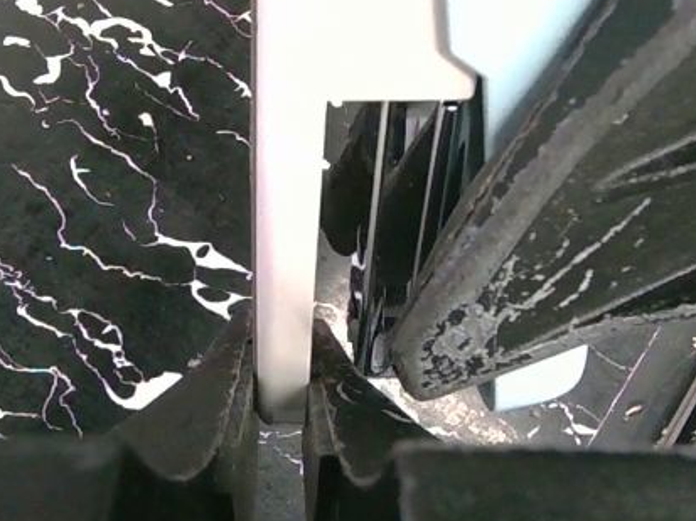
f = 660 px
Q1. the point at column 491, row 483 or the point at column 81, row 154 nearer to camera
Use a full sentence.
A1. Of the point at column 491, row 483 and the point at column 81, row 154, the one in front from the camera's view is the point at column 491, row 483.

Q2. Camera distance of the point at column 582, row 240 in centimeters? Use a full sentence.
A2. Relative to the camera, the point at column 582, row 240 sits at a depth of 8.4 centimetres.

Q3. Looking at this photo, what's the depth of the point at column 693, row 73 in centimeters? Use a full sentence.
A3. The estimated depth of the point at column 693, row 73 from the camera is 7.1 centimetres.

